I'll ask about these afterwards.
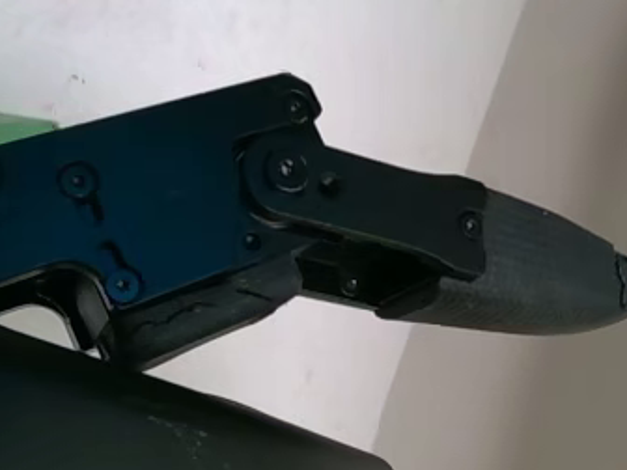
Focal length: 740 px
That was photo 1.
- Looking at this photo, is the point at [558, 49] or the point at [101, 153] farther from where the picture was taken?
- the point at [558, 49]
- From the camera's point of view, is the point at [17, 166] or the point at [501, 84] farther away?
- the point at [501, 84]
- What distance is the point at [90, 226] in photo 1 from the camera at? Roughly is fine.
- around 81 mm
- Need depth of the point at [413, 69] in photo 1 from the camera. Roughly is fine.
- around 590 mm
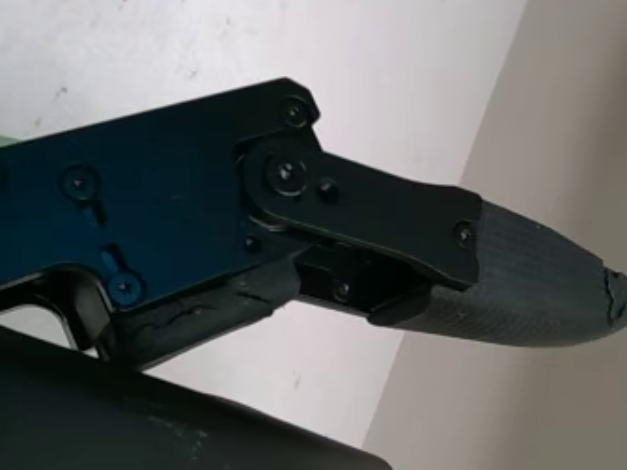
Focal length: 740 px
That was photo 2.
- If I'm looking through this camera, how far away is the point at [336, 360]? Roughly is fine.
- around 588 mm
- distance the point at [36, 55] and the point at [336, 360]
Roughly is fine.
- around 382 mm
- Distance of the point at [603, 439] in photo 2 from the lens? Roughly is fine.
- around 693 mm
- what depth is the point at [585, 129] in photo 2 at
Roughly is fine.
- around 814 mm
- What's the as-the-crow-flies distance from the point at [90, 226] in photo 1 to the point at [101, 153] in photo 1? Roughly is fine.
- around 9 mm
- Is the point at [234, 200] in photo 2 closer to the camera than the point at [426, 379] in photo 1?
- yes
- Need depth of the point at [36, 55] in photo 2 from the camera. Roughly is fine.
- around 263 mm
